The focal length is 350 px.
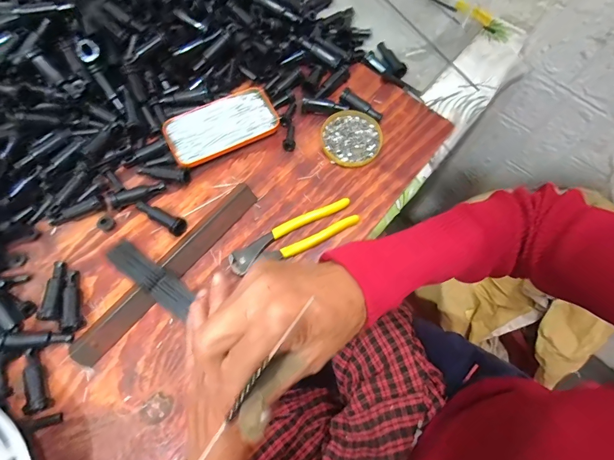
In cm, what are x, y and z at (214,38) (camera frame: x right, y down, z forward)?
(-12.6, -26.2, 47.6)

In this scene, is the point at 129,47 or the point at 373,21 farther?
the point at 373,21

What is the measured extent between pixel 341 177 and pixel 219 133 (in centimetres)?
17.8

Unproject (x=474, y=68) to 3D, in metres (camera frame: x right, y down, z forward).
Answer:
(0.263, -0.254, 0.546)

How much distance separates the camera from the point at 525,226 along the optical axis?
301 mm

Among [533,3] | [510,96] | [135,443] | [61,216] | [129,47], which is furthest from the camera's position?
[510,96]

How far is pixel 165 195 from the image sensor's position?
0.454m

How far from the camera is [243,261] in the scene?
0.412 meters

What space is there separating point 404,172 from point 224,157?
0.250 metres

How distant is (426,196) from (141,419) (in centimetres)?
90.6

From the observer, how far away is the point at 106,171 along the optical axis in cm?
44.5

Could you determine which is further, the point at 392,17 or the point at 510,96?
the point at 510,96

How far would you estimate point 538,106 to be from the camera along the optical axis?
2.101ft

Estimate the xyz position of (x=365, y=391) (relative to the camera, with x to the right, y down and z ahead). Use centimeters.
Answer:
(8.3, 22.8, 49.1)

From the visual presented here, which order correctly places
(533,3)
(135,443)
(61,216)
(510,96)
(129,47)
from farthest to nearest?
(510,96)
(533,3)
(129,47)
(61,216)
(135,443)

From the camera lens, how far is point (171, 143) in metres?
0.467

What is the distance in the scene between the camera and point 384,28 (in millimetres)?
579

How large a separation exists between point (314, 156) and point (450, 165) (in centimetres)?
55.4

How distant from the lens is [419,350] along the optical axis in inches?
20.42

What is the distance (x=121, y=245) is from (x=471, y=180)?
0.806 meters

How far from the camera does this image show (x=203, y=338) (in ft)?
0.716

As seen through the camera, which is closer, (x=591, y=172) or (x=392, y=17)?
(x=392, y=17)

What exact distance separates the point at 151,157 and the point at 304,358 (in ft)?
1.208
